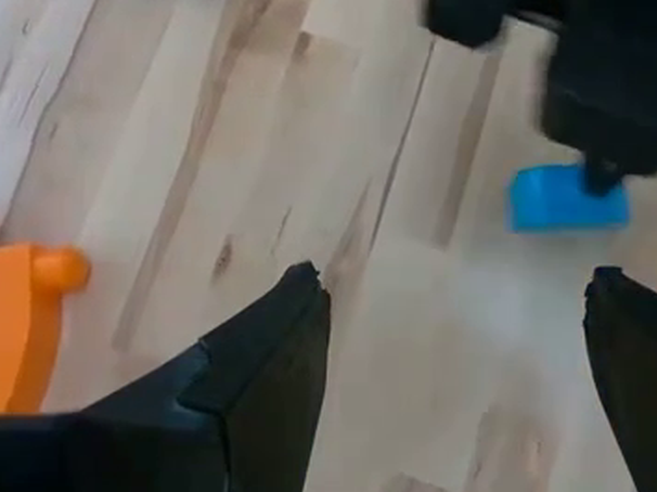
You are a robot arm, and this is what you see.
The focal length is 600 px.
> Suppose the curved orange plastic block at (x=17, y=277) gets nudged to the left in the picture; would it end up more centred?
no
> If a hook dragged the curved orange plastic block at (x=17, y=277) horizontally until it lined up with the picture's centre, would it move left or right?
right
